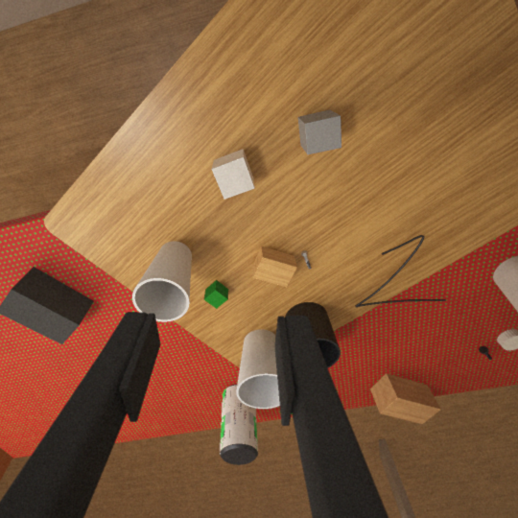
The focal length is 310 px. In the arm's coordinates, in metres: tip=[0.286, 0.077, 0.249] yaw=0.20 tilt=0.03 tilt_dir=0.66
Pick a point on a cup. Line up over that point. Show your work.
Cup: pixel (164, 293)
Going straight down, the gripper lands at: (231, 145)
Error right in the image ≈ -0.091 m
Error up in the image ≈ -0.182 m
Image right, in the arm's axes = (cos(yaw), sin(yaw)) = (cos(0.20), sin(0.20)) = (0.980, 0.199)
Image up, in the arm's axes = (-sin(yaw), cos(yaw)) = (-0.199, 0.980)
Move = error right × image right + error up × image up = -0.091 × (0.980, 0.199) + (-0.182) × (-0.199, 0.980) = (-0.053, -0.196) m
Target = tip + move = (0.286, 0.077) + (-0.053, -0.196) = (0.233, -0.119) m
Length of the move = √((-0.053)² + (-0.196)²) = 0.203 m
Lined up already (within 0.02 m)? 0.203 ≥ 0.02, so no
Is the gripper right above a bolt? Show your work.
Bolt: pixel (304, 255)
Going straight down, the gripper lands at: (231, 145)
Error right in the image ≈ 0.105 m
Error up in the image ≈ -0.152 m
Image right, in the arm's axes = (cos(yaw), sin(yaw)) = (cos(0.20), sin(0.20)) = (0.980, 0.199)
Image up, in the arm's axes = (-sin(yaw), cos(yaw)) = (-0.199, 0.980)
Move = error right × image right + error up × image up = 0.105 × (0.980, 0.199) + (-0.152) × (-0.199, 0.980) = (0.133, -0.128) m
Target = tip + move = (0.286, 0.077) + (0.133, -0.128) = (0.419, -0.051) m
Length of the move = √(0.133² + (-0.128)²) = 0.185 m
Lined up (within 0.02 m)? 0.185 ≥ 0.02, so no
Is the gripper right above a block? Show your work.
Block: pixel (233, 174)
Going straight down, the gripper lands at: (231, 145)
Error right in the image ≈ 0.002 m
Error up in the image ≈ -0.024 m
Image right, in the arm's axes = (cos(yaw), sin(yaw)) = (cos(0.20), sin(0.20)) = (0.980, 0.199)
Image up, in the arm's axes = (-sin(yaw), cos(yaw)) = (-0.199, 0.980)
Move = error right × image right + error up × image up = 0.002 × (0.980, 0.199) + (-0.024) × (-0.199, 0.980) = (0.007, -0.023) m
Target = tip + move = (0.286, 0.077) + (0.007, -0.023) = (0.293, 0.054) m
Length of the move = √(0.007² + (-0.023)²) = 0.024 m
Lined up (within 0.02 m)? 0.024 ≥ 0.02, so no
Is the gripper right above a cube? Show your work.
Cube: pixel (216, 294)
Going straight down, the gripper lands at: (231, 145)
Error right in the image ≈ -0.023 m
Error up in the image ≈ -0.211 m
Image right, in the arm's axes = (cos(yaw), sin(yaw)) = (cos(0.20), sin(0.20)) = (0.980, 0.199)
Image up, in the arm's axes = (-sin(yaw), cos(yaw)) = (-0.199, 0.980)
Move = error right × image right + error up × image up = -0.023 × (0.980, 0.199) + (-0.211) × (-0.199, 0.980) = (0.019, -0.211) m
Target = tip + move = (0.286, 0.077) + (0.019, -0.211) = (0.305, -0.134) m
Length of the move = √(0.019² + (-0.211)²) = 0.212 m
Lined up (within 0.02 m)? 0.212 ≥ 0.02, so no
